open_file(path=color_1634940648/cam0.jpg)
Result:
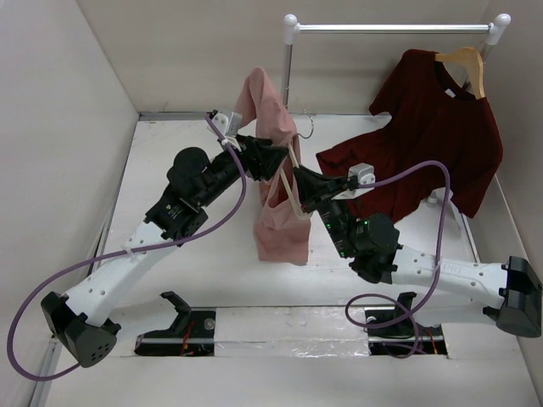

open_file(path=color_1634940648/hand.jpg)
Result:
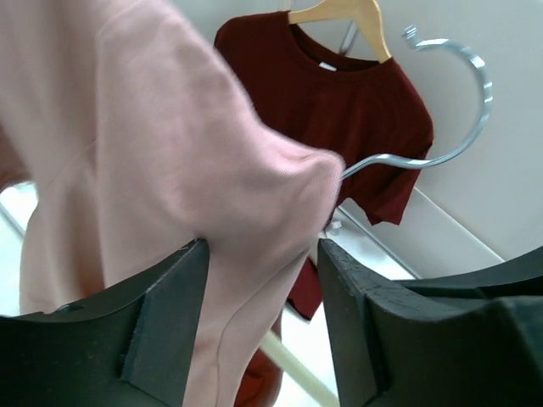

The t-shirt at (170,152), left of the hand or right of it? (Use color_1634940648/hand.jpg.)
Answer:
Looks like left.
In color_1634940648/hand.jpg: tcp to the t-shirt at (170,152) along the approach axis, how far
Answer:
It's 23 millimeters.
